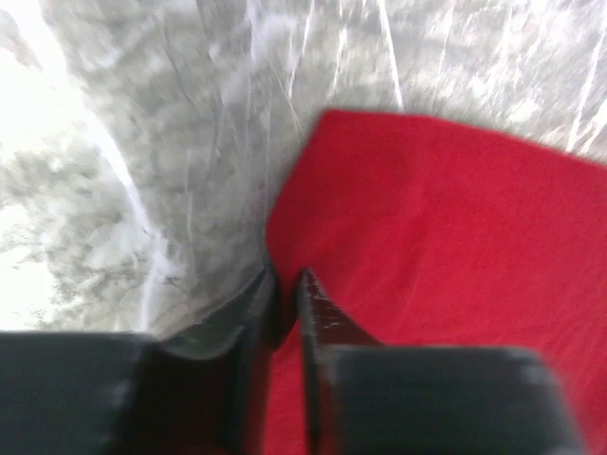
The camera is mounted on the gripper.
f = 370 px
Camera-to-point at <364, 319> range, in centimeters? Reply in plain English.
18.0 cm, roughly.
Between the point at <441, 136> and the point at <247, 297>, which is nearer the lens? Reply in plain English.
Pretty sure it's the point at <247, 297>.
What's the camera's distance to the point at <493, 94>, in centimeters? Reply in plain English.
Roughly 17.5 cm.
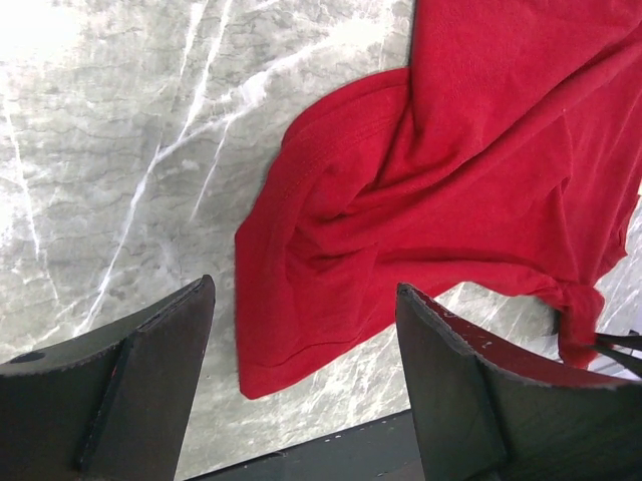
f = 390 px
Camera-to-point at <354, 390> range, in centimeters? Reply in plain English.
33.3 cm, roughly.
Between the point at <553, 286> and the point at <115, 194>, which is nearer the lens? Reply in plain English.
Pretty sure it's the point at <115, 194>.
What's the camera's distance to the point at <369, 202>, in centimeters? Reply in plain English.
Roughly 25.0 cm.
